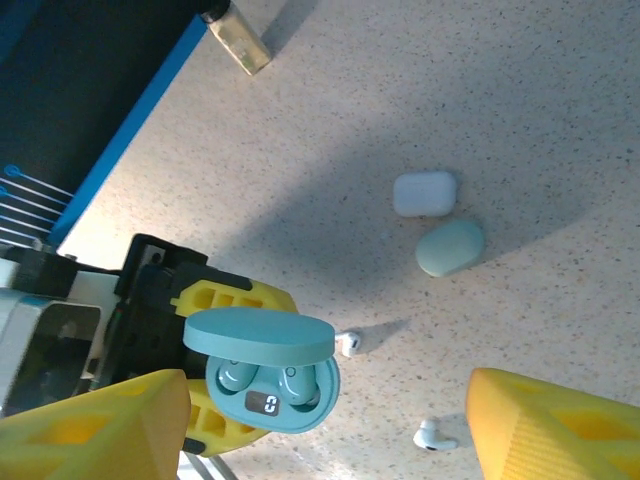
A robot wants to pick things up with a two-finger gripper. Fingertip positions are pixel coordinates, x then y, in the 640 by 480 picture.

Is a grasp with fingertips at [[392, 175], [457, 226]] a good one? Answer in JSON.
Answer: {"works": false, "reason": "blocked"}

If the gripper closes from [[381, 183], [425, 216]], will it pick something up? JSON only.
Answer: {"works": false, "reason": "finger_hits_object"}

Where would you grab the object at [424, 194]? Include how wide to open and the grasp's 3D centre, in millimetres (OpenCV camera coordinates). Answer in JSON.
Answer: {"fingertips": [[424, 228], [427, 167]], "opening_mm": 65, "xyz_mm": [103, -46, 384]}

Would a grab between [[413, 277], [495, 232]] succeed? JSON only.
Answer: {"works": true}

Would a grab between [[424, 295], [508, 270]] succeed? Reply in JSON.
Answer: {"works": false, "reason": "slips"}

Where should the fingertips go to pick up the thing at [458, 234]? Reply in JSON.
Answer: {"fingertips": [[436, 225], [468, 283]]}

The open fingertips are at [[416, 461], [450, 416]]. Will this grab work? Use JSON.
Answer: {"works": true}

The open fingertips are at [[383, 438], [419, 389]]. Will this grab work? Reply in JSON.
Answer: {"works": false, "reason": "misses"}

